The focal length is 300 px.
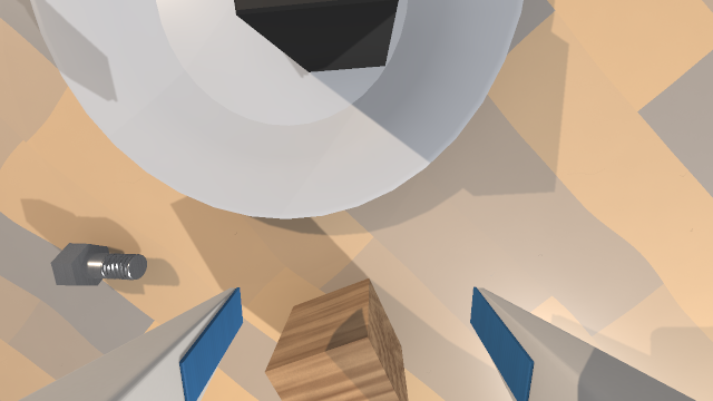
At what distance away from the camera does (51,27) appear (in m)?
0.14

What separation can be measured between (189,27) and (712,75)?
0.27 metres

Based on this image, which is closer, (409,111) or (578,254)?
(409,111)

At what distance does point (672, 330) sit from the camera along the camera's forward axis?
19.1cm

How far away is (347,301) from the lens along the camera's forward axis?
0.585 ft

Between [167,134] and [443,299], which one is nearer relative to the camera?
[167,134]

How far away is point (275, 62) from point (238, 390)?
227mm

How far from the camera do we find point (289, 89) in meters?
0.16

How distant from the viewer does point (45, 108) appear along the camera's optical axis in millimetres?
178

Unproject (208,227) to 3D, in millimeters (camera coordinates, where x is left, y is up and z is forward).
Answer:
(94, -17, 191)

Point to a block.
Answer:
(339, 350)

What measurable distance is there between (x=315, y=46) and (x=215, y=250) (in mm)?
145

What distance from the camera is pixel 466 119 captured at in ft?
0.47

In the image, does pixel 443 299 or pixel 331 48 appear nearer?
pixel 331 48

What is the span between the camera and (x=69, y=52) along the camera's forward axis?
0.15 meters

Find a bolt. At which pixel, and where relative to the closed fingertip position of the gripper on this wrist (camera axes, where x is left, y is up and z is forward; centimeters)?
(95, 265), offset (15.7, 0.1, 6.5)

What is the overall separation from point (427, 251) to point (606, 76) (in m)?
0.13

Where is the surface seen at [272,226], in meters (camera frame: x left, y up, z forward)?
(0.053, -0.016, 0.189)

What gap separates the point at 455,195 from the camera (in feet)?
0.58
